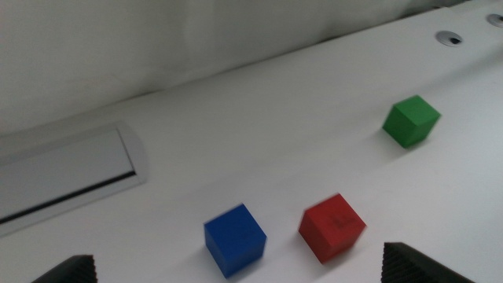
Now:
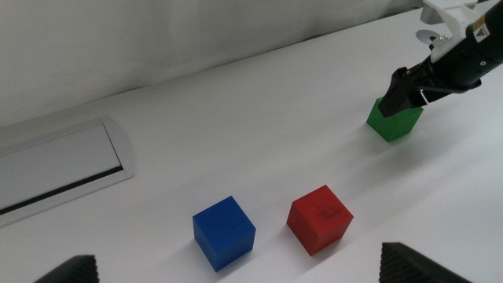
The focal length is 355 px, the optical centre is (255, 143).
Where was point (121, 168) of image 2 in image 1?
[134, 173]
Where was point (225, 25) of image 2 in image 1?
[239, 29]
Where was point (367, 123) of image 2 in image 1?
[383, 128]
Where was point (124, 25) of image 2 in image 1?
[138, 31]
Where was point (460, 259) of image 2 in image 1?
[478, 271]
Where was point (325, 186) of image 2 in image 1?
[338, 195]
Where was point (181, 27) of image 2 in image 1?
[194, 32]
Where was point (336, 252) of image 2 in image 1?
[348, 262]
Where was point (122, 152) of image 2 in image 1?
[135, 158]
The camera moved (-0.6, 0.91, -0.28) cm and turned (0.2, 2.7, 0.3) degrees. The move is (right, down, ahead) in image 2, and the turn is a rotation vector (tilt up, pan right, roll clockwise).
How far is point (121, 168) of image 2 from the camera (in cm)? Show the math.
In image 1: (134, 173)
Lens distortion: small
Corrected for the turn = (134, 173) rotated by (-0.2, -2.7, -0.3) degrees = (115, 175)
Parallax in y = 175 - 168 = 7 px, too small to triangulate
Estimated depth ~ 47.0 cm
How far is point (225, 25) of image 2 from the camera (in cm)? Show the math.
In image 1: (239, 29)
Lens distortion: small
Corrected for the turn = (239, 29) rotated by (-0.2, -2.7, -0.3) degrees = (222, 30)
Parallax in y = 30 - 25 = 5 px, too small to triangulate
Estimated depth ~ 57.0 cm
